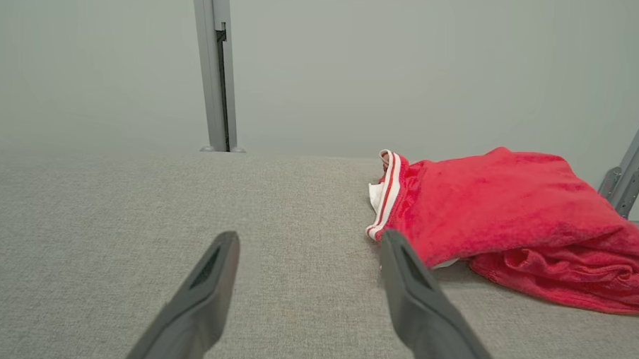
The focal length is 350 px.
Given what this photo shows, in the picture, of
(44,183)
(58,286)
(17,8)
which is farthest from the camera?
(17,8)

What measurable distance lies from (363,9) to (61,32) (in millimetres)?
615

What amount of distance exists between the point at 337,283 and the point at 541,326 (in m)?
0.14

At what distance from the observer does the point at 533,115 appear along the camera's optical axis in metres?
0.84

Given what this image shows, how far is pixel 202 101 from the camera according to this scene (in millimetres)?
785

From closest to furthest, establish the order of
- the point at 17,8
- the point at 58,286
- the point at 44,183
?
the point at 58,286, the point at 44,183, the point at 17,8

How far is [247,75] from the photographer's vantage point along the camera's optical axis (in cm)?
76.8

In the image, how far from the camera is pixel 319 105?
0.80 meters

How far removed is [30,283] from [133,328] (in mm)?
92

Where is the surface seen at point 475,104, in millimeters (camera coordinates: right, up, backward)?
(348, 166, -818)

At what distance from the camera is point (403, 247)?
0.319 ft

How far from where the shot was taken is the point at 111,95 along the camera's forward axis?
0.76m

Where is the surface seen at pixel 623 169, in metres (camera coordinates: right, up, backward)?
(0.763, 0.024, -0.900)

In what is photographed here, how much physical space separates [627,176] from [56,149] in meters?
1.42

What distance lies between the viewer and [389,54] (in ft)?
2.50

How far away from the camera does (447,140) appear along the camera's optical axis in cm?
85.4

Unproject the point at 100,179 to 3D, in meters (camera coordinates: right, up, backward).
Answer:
(-0.241, 0.000, -0.369)

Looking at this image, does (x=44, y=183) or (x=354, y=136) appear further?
(x=354, y=136)

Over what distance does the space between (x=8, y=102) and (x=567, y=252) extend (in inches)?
41.04

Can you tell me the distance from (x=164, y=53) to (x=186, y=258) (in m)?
0.62

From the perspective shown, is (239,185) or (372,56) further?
(372,56)

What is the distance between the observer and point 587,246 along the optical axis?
0.27m
